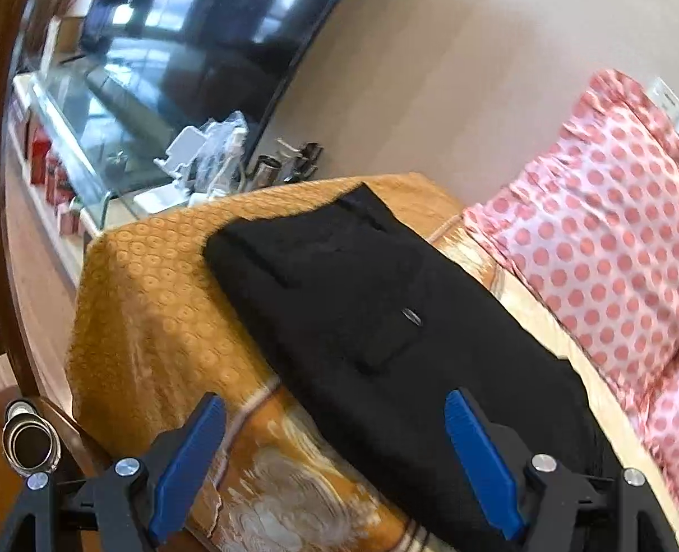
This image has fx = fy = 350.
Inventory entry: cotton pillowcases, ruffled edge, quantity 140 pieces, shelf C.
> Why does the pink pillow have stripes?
It has polka dots, not stripes
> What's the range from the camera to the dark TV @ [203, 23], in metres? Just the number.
0.589
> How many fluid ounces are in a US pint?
16 fluid ounces
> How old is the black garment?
I can't tell its age from the photo.
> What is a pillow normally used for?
Resting the head
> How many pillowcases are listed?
140 pieces
